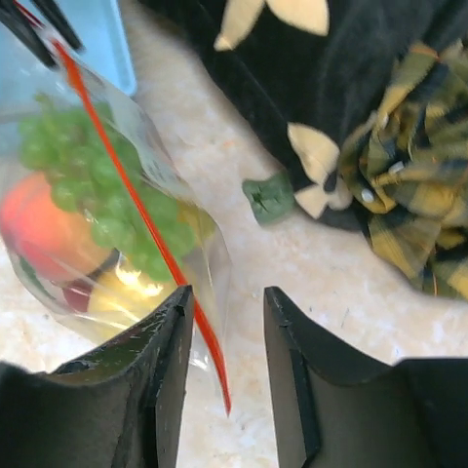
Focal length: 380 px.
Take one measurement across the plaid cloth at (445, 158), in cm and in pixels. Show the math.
True span ≈ 25.0 cm
Opposite edges: (445, 51), (445, 295)
Span in pixels = 295 - 51 = 244 px
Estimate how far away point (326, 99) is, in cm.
36.7
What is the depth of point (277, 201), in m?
0.439
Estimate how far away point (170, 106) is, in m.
0.468
